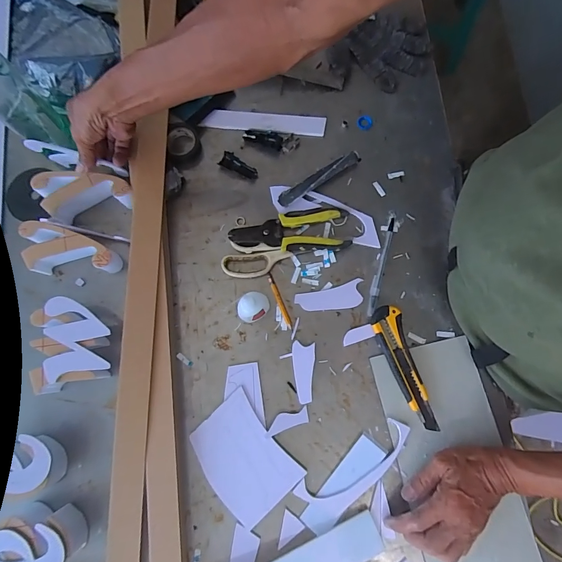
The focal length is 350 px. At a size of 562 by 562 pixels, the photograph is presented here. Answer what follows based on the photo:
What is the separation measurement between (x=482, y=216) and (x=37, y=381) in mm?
562

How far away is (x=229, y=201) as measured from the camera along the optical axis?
54.7 centimetres

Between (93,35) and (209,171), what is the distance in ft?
1.017

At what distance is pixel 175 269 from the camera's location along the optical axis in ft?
1.724

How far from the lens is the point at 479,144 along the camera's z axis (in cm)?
148.8

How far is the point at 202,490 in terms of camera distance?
0.466 metres

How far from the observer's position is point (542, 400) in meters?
0.438

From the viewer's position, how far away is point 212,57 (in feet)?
1.127

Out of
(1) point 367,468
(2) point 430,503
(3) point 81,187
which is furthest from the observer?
(3) point 81,187

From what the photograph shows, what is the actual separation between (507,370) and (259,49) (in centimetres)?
45.8

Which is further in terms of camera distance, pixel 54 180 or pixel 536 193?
pixel 54 180

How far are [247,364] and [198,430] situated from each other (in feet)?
0.354

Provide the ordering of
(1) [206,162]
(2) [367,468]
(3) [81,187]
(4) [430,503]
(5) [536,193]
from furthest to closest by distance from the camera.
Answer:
(1) [206,162]
(3) [81,187]
(2) [367,468]
(4) [430,503]
(5) [536,193]

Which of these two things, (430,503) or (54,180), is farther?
(54,180)

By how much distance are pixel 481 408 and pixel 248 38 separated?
0.515 metres

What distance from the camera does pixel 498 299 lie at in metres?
0.349

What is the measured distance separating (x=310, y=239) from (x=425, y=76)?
1.143 feet

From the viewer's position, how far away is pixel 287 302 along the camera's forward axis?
51.1 centimetres

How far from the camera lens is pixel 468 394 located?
479mm

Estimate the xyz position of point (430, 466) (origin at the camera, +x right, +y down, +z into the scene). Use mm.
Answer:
(185, 229, 439)

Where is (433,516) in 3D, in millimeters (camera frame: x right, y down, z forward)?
(175, 271, 407)

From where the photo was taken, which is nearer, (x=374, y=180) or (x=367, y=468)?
(x=367, y=468)

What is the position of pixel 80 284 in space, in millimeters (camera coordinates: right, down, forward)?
(-296, 5, 521)
